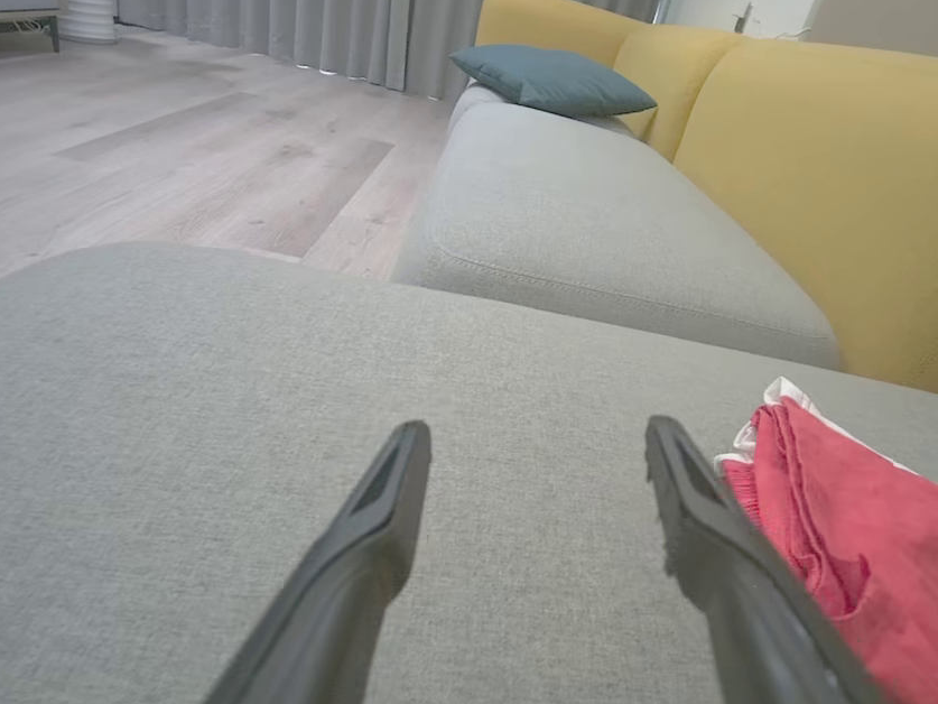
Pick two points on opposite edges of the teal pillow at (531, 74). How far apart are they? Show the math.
Real span: about 65.6 cm
Endpoints: (452, 55), (654, 105)
Span in pixels = sqrt((654 - 452)^2 + (105 - 55)^2) = 208 px
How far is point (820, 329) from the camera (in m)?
0.692
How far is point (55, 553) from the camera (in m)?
0.186
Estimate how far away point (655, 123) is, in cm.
171.8
